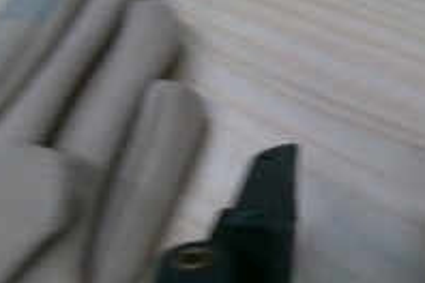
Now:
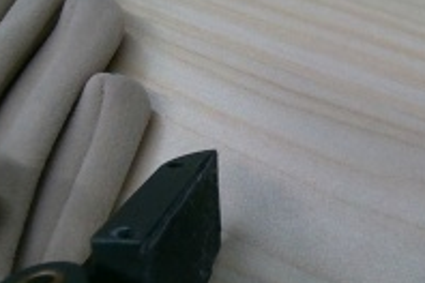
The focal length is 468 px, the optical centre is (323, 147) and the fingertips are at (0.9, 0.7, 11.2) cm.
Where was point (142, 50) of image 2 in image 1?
[196, 58]
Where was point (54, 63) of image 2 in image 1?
[119, 70]
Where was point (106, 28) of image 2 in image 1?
[164, 38]
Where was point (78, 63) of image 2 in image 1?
[139, 70]
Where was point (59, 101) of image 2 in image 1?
[123, 106]
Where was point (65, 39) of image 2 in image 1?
[127, 48]
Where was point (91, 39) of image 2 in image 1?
[151, 48]
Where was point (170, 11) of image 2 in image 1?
[222, 22]
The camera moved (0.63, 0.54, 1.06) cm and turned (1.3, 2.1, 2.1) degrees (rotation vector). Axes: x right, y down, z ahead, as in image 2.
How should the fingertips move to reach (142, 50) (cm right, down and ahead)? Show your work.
Same point in image 1: (196, 58)
Lens distortion: small
Corrected for the turn = (196, 58) rotated by (-1.3, -2.1, -2.1) degrees = (175, 73)
Parallax in x = 175 − 142 = 33 px
Pixels from centre = 175 − 323 = -148 px
Depth = (focal length × move right − pixels from centre × move ahead) ÷ parallax = (468 × 0.63 − (-148) × 1.06) ÷ 33 = (294.84 − (-156.88)) ÷ 33 = 451.72 ÷ 33 = 13.7 cm
Right of the camera = (x − centre x) × depth ÷ focal length = (142 − 323) × 13.7 ÷ 468 = -5.3 cm
Down from the camera = (y − centre y) × depth ÷ focal length = (50 − 147) × 13.7 ÷ 468 = -2.8 cm
From the fingertips = (right, down, depth) − fingertips = (-5.3, -2.8, 13.7) − (0.9, 0.7, 11.2) = (-6.2, -3.5, 2.5) cm
Would the fingertips close on that exact spot? no
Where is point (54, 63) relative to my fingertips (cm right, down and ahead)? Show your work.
Same point in image 1: (119, 70)
Lens distortion: small
Corrected for the turn = (119, 70) rotated by (-1.3, -2.1, -2.1) degrees = (96, 88)
Parallax in x = 96 − 54 = 42 px
Pixels from centre = 96 − 323 = -227 px
Depth = (focal length × move right − pixels from centre × move ahead) ÷ parallax = (468 × 0.63 − (-227) × 1.06) ÷ 42 = (294.84 − (-240.62)) ÷ 42 = 535.46 ÷ 42 = 12.7 cm
Right of the camera = (x − centre x) × depth ÷ focal length = (54 − 323) × 12.7 ÷ 468 = -7.3 cm
Down from the camera = (y − centre y) × depth ÷ focal length = (63 − 147) × 12.7 ÷ 468 = -2.3 cm
From the fingertips = (right, down, depth) − fingertips = (-7.3, -2.3, 12.7) − (0.9, 0.7, 11.2) = (-8.2, -3.0, 1.5) cm
Would the fingertips close on that exact spot? no
